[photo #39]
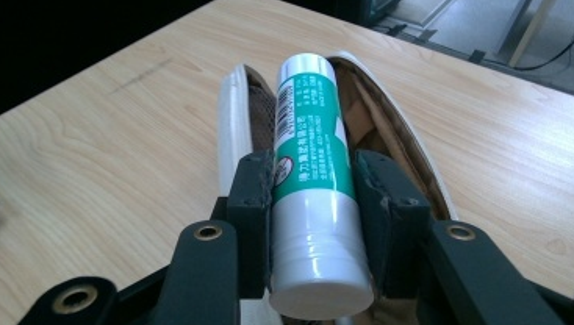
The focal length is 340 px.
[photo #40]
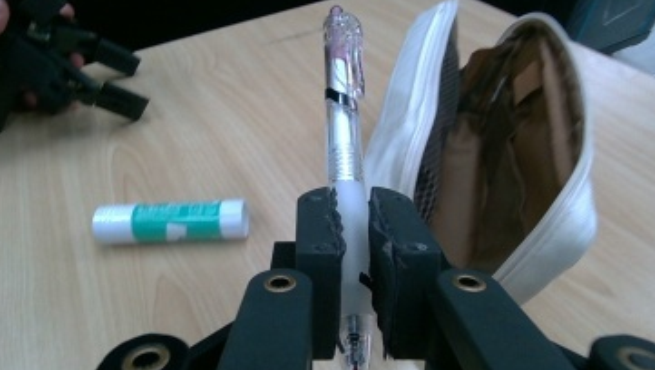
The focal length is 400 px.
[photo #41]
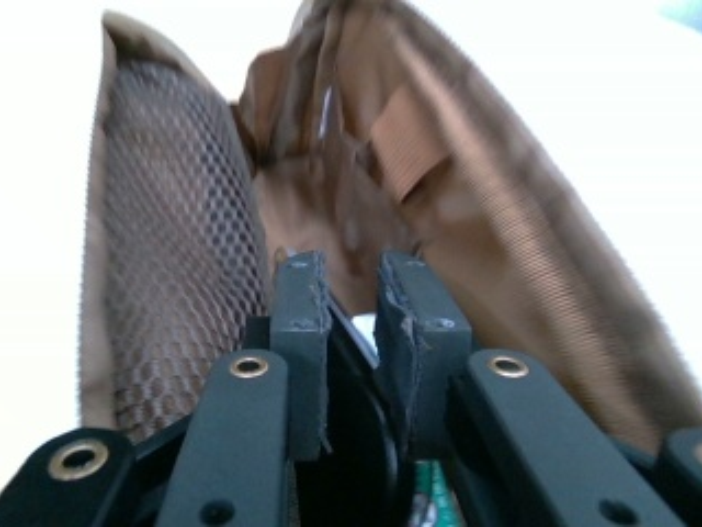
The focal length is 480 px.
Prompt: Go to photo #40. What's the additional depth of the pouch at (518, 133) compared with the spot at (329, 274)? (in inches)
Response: Subtracting the depth of the spot at (329, 274) from that of the pouch at (518, 133) gives 5.9 in.

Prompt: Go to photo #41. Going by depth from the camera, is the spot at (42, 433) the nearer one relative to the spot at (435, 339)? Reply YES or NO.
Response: NO

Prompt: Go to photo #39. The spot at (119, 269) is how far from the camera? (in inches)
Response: Along the camera's viewing axis, the spot at (119, 269) is 9.9 in out.

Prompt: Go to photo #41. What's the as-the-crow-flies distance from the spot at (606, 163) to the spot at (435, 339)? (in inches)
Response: As the crow flies, the spot at (606, 163) to the spot at (435, 339) is 7.8 in.

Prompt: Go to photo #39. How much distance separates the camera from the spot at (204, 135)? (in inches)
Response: Measured from the camera, the spot at (204, 135) is 13.3 in away.

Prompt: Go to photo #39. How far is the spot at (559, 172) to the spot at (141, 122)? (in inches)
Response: Measured in 3D, the distance from the spot at (559, 172) to the spot at (141, 122) is 15.4 in.

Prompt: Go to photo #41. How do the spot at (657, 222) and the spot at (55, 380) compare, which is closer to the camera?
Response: Between the spot at (657, 222) and the spot at (55, 380), the one closer to the camera is the spot at (55, 380).

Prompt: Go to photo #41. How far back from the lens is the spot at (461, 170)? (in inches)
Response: The spot at (461, 170) has a depth from the camera of 4.2 in.

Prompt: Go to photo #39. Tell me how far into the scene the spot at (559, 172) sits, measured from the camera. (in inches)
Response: Measured from the camera, the spot at (559, 172) is 11.3 in away.

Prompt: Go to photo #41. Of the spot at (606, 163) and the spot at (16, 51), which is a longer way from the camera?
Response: Looking at the spot at (606, 163) and the spot at (16, 51), the one further back is the spot at (16, 51).

